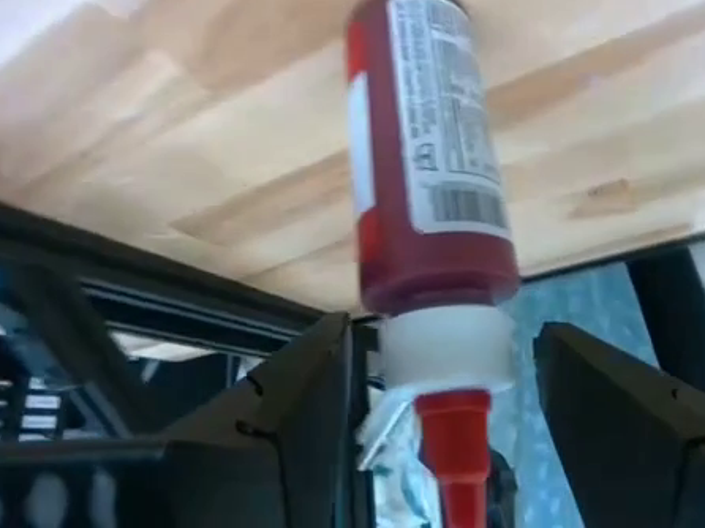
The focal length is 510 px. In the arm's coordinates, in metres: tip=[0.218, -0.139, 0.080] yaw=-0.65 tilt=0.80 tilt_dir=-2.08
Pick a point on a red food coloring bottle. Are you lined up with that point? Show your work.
Red food coloring bottle: pixel (429, 149)
Where the gripper would land if lowered vertically: (449, 337)
Offset right in the image ~ 0.001 m
Offset up in the image ~ 0.021 m
Image right, in the arm's axes = (cos(yaw), sin(yaw)) = (cos(-0.65), sin(-0.65)) = (0.796, -0.605)
Image up, in the arm's axes = (-sin(yaw), cos(yaw)) = (0.605, 0.796)
Move = offset right * image right + offset up * image up = 0.001 * (0.796, -0.605) + 0.021 * (0.605, 0.796) = (0.014, 0.016) m
New position = tip + move = (0.218, -0.139) + (0.014, 0.016) = (0.232, -0.123) m
Distance to move = sqrt(0.014**2 + 0.016**2) = 0.021 m
Lined up (within 0.02 m)? 0.021 >= 0.02, so no
